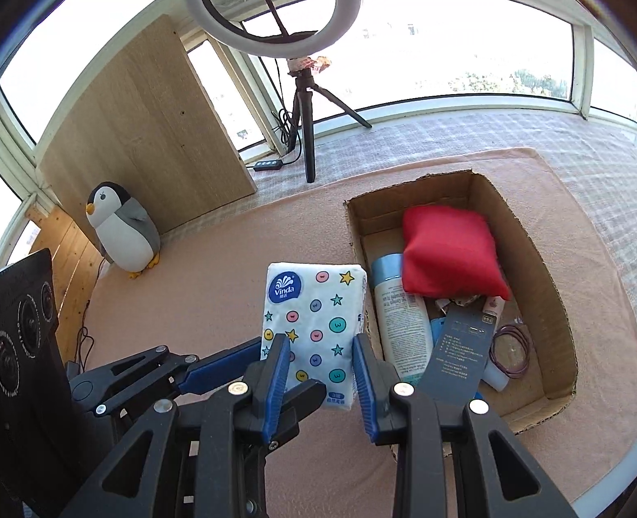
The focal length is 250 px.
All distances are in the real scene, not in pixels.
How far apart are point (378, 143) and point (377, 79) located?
170 mm

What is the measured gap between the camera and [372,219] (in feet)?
0.97

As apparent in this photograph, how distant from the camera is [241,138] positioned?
0.52 m

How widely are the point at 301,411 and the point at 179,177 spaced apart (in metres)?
0.47

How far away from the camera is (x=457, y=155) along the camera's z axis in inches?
13.62

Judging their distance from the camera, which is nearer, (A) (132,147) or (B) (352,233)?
(B) (352,233)

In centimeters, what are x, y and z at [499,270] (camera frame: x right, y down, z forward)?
(16.0, 0.7, 18.4)

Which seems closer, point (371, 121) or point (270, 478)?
point (270, 478)

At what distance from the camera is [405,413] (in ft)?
0.20

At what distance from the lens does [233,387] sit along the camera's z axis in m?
0.07

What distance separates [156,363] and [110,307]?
54.9cm

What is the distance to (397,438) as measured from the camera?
57 mm

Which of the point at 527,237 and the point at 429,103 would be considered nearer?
the point at 527,237

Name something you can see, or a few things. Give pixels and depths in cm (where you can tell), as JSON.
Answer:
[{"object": "wooden panel", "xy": [142, 136], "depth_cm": 34.9}, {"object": "open cardboard box", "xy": [559, 303]}, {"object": "plush penguin", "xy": [122, 234], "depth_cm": 38.6}, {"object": "red pouch", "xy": [449, 254], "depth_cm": 20.2}]

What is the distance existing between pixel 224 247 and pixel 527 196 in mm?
478

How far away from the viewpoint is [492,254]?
0.20m

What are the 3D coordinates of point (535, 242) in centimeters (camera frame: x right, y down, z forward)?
(26.7, -2.6, 22.8)

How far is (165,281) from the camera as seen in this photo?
16.34 inches
